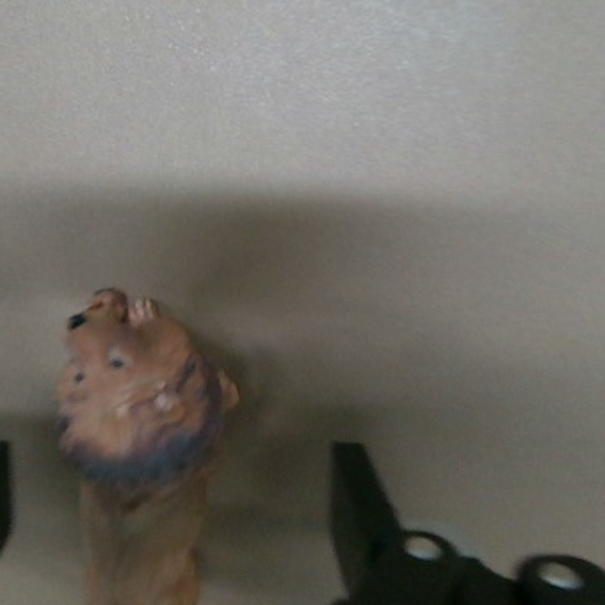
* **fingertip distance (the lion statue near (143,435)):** 5 centimeters
